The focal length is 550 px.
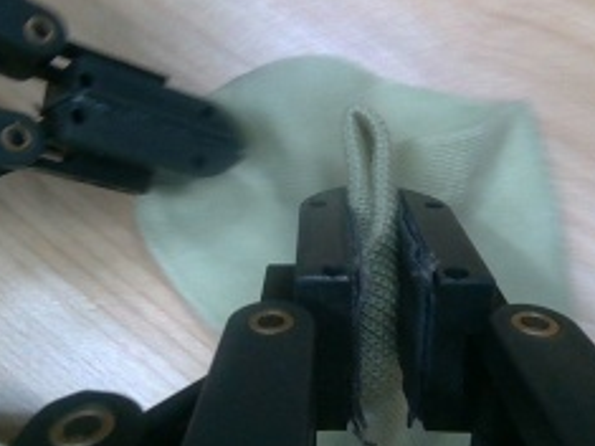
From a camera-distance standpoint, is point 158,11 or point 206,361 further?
point 158,11

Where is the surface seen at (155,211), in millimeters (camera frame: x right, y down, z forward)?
(-35, -3, 138)

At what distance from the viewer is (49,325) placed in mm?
139

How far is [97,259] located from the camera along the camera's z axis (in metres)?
0.14

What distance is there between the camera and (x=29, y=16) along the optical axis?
0.330 ft

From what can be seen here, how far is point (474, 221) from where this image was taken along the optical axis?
117mm

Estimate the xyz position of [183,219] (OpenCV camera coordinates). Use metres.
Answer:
(-0.026, -0.001, 0.130)

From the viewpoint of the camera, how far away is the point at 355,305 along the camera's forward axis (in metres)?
0.08

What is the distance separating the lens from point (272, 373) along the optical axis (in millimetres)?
62

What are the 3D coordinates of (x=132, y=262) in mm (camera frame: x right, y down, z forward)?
(-41, 10, 141)

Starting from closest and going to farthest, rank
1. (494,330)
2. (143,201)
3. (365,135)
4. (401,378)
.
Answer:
(494,330) < (401,378) < (365,135) < (143,201)

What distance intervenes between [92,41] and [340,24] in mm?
71

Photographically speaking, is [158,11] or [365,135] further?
[158,11]

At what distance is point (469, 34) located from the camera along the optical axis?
146mm

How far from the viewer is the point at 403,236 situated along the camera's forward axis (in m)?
0.09

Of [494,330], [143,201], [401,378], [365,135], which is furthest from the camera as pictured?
[143,201]

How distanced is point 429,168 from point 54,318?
9.8cm

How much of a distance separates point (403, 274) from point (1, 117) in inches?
2.95

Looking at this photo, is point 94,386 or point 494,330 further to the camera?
point 94,386

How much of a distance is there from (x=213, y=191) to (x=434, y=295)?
0.224 feet

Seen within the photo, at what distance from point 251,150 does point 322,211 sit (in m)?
0.04

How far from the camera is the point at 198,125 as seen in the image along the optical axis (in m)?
0.12
